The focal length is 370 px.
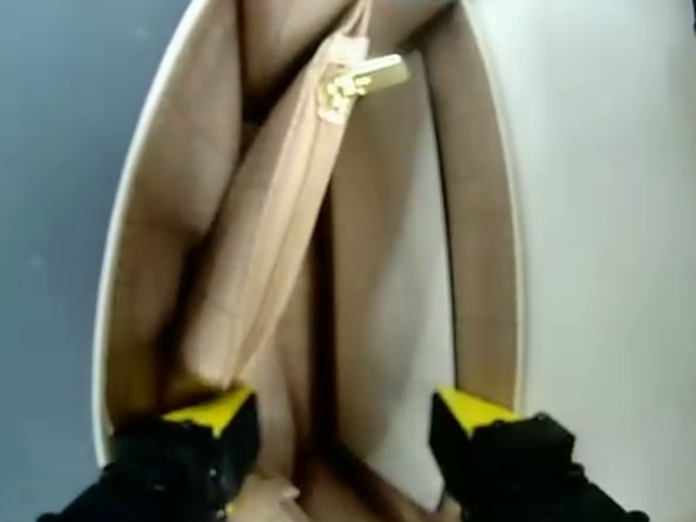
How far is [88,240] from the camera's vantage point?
144 millimetres

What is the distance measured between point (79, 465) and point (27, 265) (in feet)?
0.34

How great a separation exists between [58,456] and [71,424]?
0.02m

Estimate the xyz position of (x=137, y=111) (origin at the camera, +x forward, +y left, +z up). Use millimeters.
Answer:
(155, 106, 75)

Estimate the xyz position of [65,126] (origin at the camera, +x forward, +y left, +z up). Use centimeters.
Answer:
(13.7, 14.0, 6.6)

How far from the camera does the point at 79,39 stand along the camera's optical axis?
0.14 m

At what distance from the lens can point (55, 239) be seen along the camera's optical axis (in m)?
0.14

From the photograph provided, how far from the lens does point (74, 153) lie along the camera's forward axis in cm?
14.0

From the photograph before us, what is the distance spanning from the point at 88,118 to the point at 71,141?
0.01 m

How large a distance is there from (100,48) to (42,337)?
0.15 meters

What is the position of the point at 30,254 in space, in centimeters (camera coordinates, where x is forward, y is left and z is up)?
(12.9, 15.0, 0.2)

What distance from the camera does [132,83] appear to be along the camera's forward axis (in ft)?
0.50

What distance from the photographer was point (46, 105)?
0.13m

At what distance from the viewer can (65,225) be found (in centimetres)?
13.9

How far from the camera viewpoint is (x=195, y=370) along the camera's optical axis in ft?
0.28

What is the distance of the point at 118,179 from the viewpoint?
15.2cm

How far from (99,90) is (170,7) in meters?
0.07
